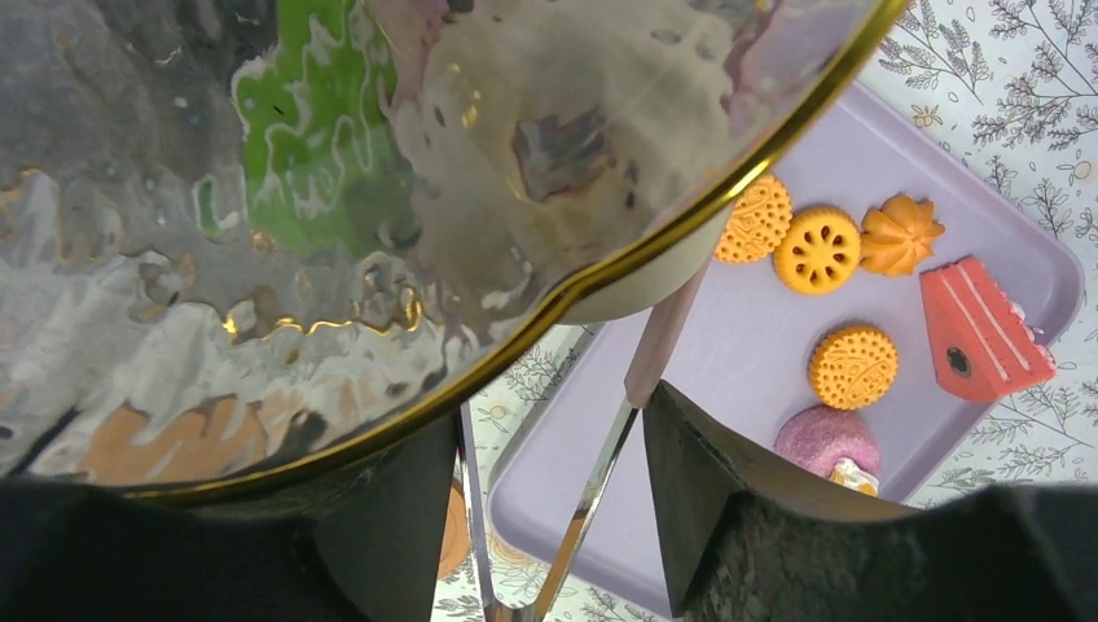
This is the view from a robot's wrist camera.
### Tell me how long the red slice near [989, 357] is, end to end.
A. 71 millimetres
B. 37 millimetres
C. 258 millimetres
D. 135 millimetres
A.

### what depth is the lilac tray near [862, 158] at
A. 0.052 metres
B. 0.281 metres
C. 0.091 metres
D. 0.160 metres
B.

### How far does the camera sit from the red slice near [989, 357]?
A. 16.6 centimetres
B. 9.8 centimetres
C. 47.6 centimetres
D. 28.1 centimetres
D.

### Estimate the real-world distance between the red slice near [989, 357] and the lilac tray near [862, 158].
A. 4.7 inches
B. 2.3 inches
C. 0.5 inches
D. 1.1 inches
A.

